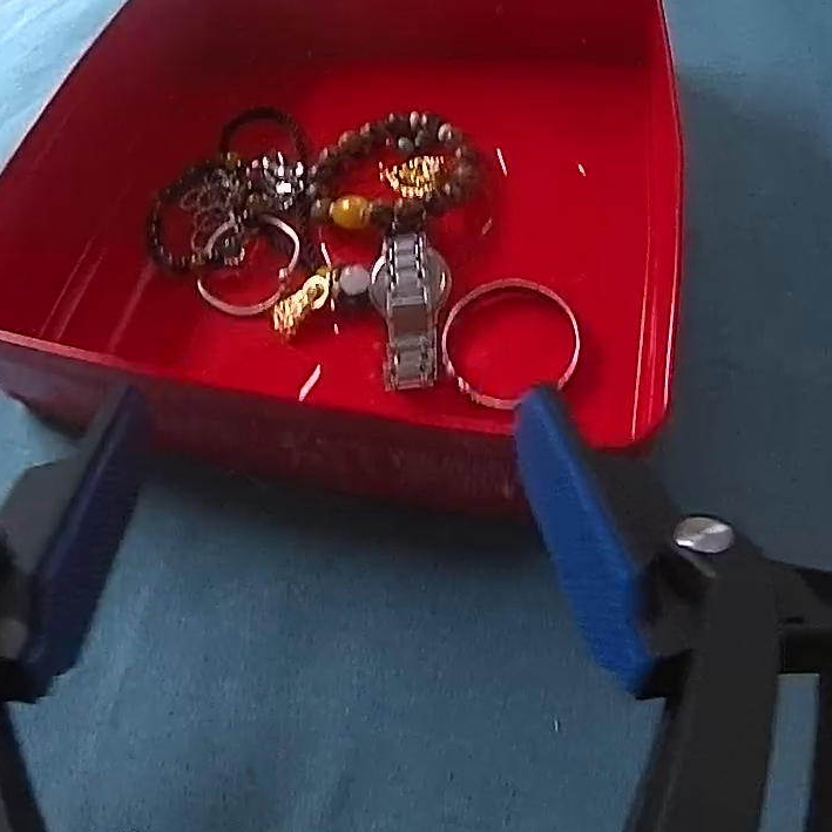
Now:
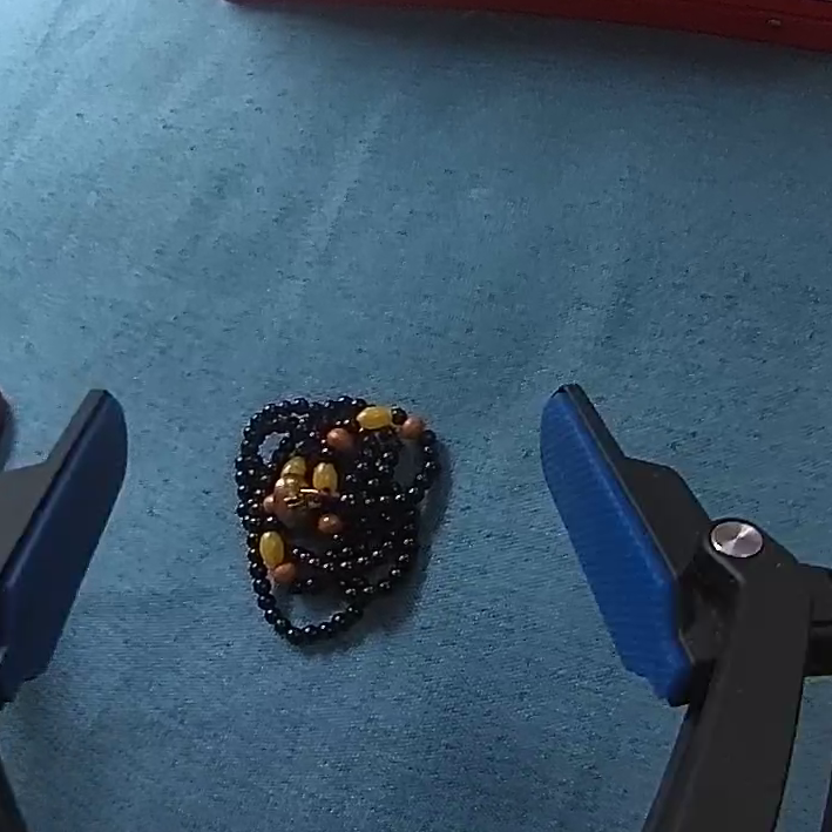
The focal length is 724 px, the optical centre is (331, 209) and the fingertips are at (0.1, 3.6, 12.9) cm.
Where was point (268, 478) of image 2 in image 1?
out of view
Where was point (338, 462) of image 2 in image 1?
out of view
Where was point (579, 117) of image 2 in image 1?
[318, 615]
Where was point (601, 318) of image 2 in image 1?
[325, 801]
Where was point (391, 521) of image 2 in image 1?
out of view
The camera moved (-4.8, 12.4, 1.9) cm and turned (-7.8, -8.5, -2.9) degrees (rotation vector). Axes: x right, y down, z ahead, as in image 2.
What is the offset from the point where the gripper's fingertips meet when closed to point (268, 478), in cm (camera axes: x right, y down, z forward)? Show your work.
In image 1: out of view, so can't triangulate
Estimated depth ≈ 15.8 cm
Right of the camera ≈ -1.4 cm
Down from the camera ≈ 6.2 cm
Offset = (right, down, depth) − fingertips = (-1.4, 6.2, 15.8) − (0.1, 3.6, 12.9) = (-1.5, 2.6, 2.9) cm
If I closed now, would that point be between the fingertips? no
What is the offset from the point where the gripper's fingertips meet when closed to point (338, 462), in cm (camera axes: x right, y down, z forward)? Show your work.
In image 1: out of view, so can't triangulate
Estimated depth ≈ 15.4 cm
Right of the camera ≈ 0.2 cm
Down from the camera ≈ 5.6 cm
Offset = (right, down, depth) − fingertips = (0.2, 5.6, 15.4) − (0.1, 3.6, 12.9) = (0.1, 2.0, 2.5) cm
If I closed now, would that point be between the fingertips? no
